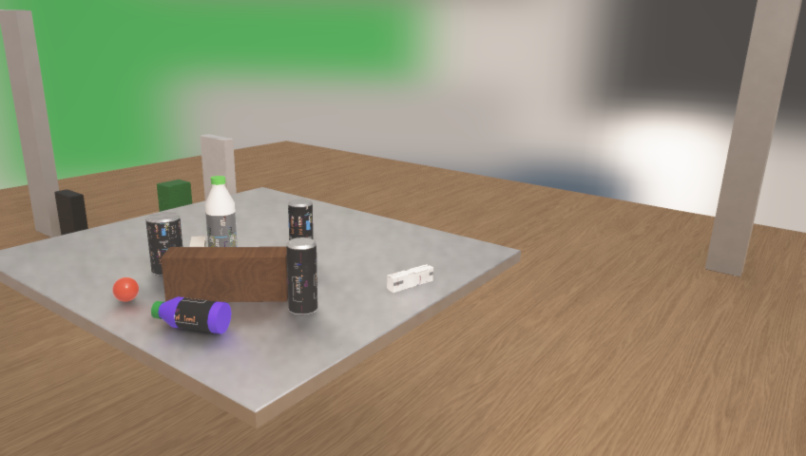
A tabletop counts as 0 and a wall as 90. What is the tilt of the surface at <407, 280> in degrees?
89 degrees

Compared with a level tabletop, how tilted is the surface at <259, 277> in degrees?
90 degrees

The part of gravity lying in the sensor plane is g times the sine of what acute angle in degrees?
72 degrees

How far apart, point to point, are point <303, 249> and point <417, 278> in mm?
279 millimeters

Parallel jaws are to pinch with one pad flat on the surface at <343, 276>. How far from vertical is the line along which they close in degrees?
0 degrees

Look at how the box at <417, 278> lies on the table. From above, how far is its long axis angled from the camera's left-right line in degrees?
39 degrees

